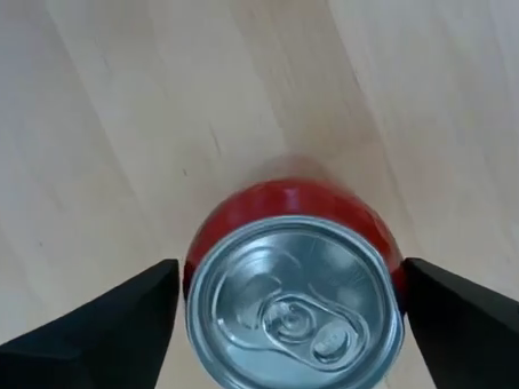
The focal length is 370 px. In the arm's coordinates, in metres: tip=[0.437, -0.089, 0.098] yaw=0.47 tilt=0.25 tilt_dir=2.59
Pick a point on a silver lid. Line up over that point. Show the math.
Silver lid: at (330, 303)
Going straight down, the gripper lands at: (283, 274)
Error right in the image ≈ 0.012 m
Error up in the image ≈ -0.004 m
Image right, in the arm's axes = (cos(yaw), sin(yaw)) = (cos(0.47), sin(0.47)) = (0.892, 0.453)
Image up, in the arm's axes = (-sin(yaw), cos(yaw)) = (-0.453, 0.892)
Move = error right × image right + error up × image up = 0.012 × (0.892, 0.453) + (-0.004) × (-0.453, 0.892) = (0.013, 0.002) m
Target = tip + move = (0.437, -0.089) + (0.013, 0.002) = (0.450, -0.087) m
Distance to move = √(0.013² + 0.002²) = 0.013 m
Lined up to begin with (within 0.02 m)? 0.013 < 0.02, so yes
